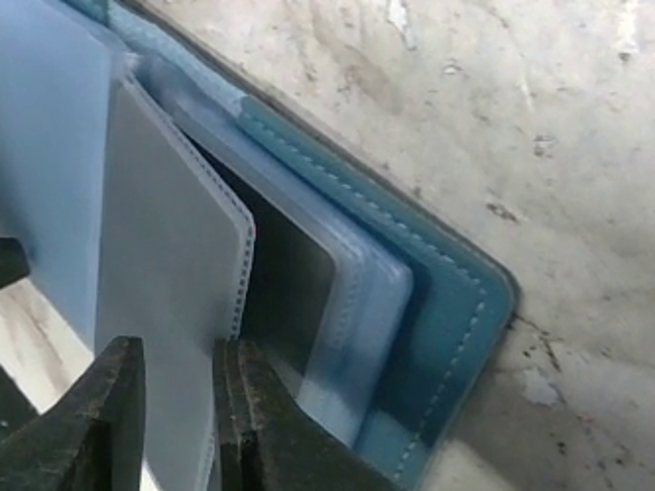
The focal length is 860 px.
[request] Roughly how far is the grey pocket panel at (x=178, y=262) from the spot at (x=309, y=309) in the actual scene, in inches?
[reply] About 1.3 in.
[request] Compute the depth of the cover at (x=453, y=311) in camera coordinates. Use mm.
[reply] About 134 mm.
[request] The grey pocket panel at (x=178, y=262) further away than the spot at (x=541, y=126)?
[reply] Yep.
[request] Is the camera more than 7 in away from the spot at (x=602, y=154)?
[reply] Nope.
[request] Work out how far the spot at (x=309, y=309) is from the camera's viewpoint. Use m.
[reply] About 0.149 m.
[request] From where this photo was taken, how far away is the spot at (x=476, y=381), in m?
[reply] About 0.139 m.
